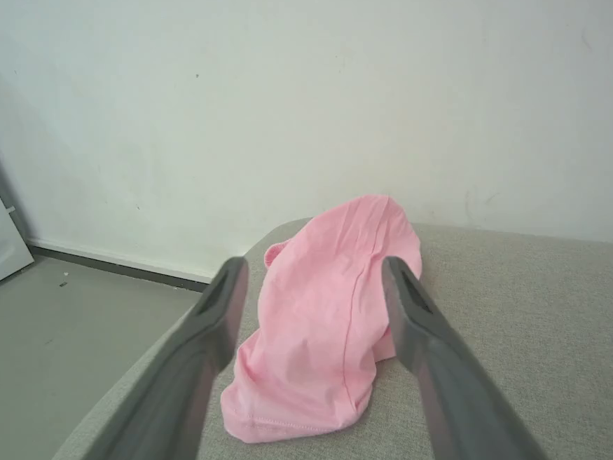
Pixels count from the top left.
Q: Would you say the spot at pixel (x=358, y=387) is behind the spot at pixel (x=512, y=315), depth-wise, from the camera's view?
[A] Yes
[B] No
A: [B]
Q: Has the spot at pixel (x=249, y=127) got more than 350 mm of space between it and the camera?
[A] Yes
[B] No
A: [A]
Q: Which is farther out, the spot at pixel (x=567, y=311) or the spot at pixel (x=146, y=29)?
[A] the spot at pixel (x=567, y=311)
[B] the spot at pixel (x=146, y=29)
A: [B]
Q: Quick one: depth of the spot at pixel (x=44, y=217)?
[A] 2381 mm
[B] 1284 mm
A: [B]
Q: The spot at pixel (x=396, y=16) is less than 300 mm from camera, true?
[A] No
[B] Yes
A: [A]
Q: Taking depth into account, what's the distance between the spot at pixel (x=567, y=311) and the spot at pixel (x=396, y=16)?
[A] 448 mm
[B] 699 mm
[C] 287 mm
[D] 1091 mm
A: [A]
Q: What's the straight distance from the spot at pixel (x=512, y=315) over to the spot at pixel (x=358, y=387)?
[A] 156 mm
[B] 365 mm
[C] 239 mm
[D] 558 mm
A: [A]
